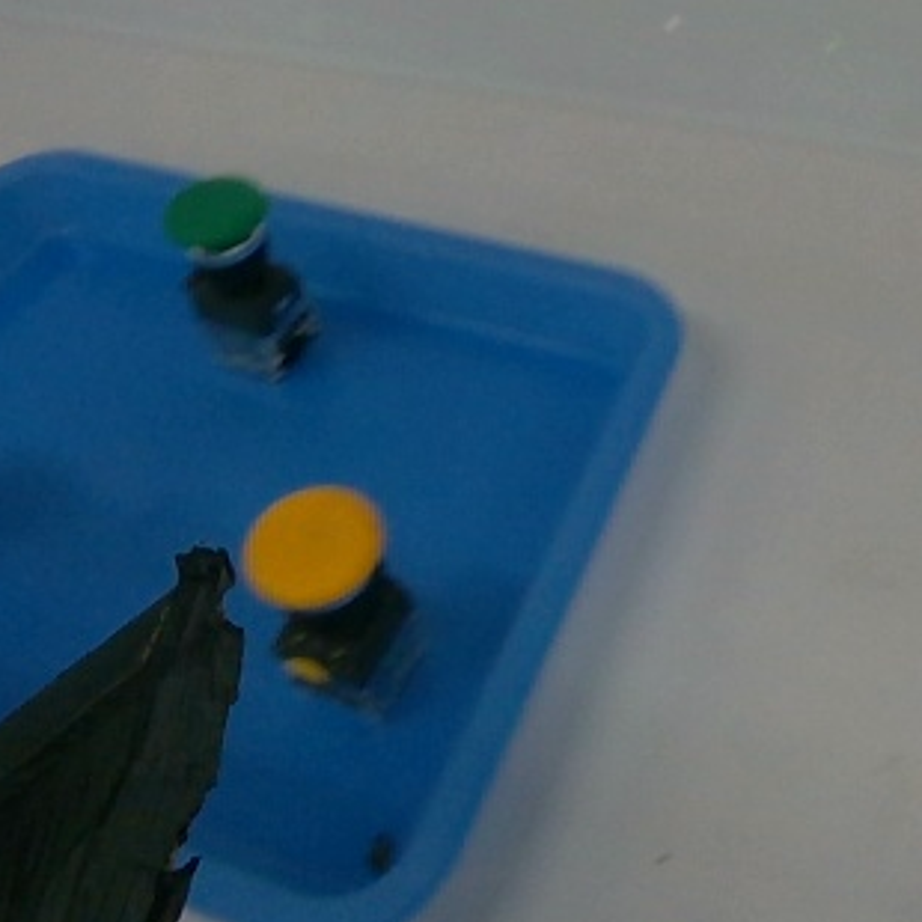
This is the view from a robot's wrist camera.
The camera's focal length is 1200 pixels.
To sit at the horizontal centre of the frame, the green-capped button near [218, 212] should move right.
Measured against the shallow blue tray near [477, 385], the yellow button near [316, 545] falls to the left in the image.
Toward the yellow button near [316, 545], the green-capped button near [218, 212] must move in the image in this vertical direction: down.
the on-screen vertical direction for getting the shallow blue tray near [477, 385] to the green-capped button near [218, 212] is up
